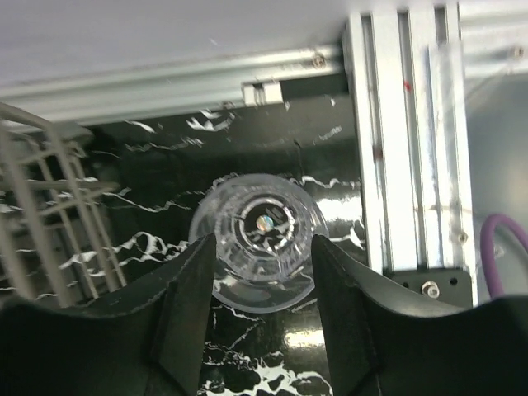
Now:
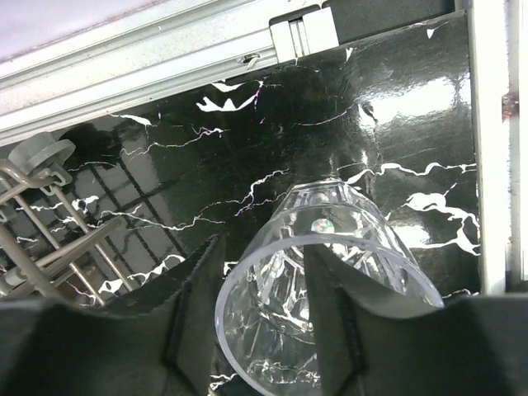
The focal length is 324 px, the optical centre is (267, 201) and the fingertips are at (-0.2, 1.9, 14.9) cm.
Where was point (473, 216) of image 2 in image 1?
[360, 220]
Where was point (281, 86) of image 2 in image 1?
[245, 119]
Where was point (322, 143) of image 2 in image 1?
[266, 158]
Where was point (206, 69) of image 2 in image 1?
[198, 104]
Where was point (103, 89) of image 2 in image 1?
[123, 106]
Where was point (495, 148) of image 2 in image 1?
[371, 177]
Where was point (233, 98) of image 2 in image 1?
[213, 123]
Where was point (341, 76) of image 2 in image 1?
[282, 119]
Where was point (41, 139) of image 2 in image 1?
[73, 124]
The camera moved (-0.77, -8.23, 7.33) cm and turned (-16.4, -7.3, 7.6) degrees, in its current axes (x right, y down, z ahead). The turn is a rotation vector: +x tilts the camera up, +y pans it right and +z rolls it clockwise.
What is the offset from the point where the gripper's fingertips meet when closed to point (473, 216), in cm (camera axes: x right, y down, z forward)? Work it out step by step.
Match in image 1: (360, 220)
Lens distortion: small
Corrected for the turn = (360, 220) rotated by (16.4, 7.3, -7.6) degrees = (406, 108)
Parallax in y = 108 - 216 = -108 px
Pixels from centre = 108 - 201 = -93 px
Depth = (focal length * move down - pixels from centre * move ahead) / parallax = (324 * (-8.23) - (-93) * 7.33) / (-108) = (-2666.52 - (-681.69)) / (-108) = -1984.83 / (-108) = 18.4 cm
Right of the camera = (x - centre x) * depth / focal length = (473 - 267) * 18.4 / 324 = 11.7 cm
Down from the camera = (y - centre y) * depth / focal length = (216 - 201) * 18.4 / 324 = 0.9 cm
Offset = (right, down, depth) - fingertips = (11.7, 0.9, 18.4) - (-0.2, 1.9, 14.9) = (11.9, -1.0, 3.5) cm
Between the fingers? no
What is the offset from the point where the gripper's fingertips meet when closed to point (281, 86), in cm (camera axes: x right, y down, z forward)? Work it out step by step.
Match in image 1: (245, 119)
Lens distortion: small
Corrected for the turn = (245, 119) rotated by (16.4, 7.3, -7.6) degrees = (268, 11)
Parallax in y = 11 - 86 = -75 px
Pixels from centre = 11 - 201 = -190 px
Depth = (focal length * move down - pixels from centre * move ahead) / parallax = (324 * (-8.23) - (-190) * 7.33) / (-75) = (-2666.52 - (-1392.7)) / (-75) = -1273.82 / (-75) = 17.0 cm
Right of the camera = (x - centre x) * depth / focal length = (281 - 267) * 17.0 / 324 = 0.7 cm
Down from the camera = (y - centre y) * depth / focal length = (86 - 201) * 17.0 / 324 = -6.0 cm
Offset = (right, down, depth) - fingertips = (0.7, -6.0, 17.0) - (-0.2, 1.9, 14.9) = (0.9, -7.9, 2.1) cm
Between the fingers? no
